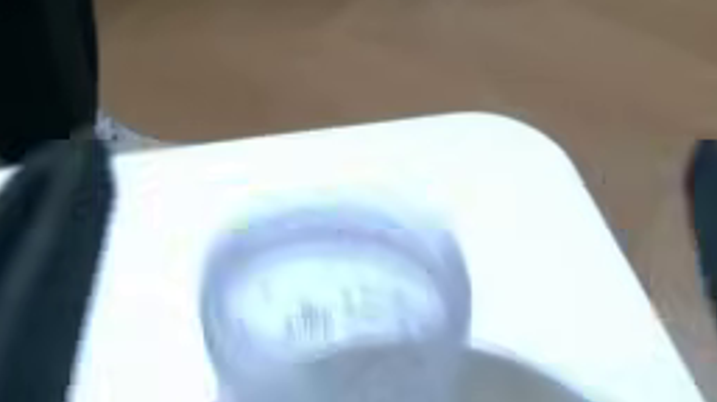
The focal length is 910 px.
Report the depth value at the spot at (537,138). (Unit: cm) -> 29.3 centimeters
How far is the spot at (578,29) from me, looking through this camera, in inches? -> 58.1 inches
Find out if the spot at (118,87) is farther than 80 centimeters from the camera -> yep
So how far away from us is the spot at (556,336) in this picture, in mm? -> 244 millimeters
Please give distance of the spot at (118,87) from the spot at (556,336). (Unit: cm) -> 113.3 centimeters
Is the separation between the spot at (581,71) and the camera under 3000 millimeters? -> yep
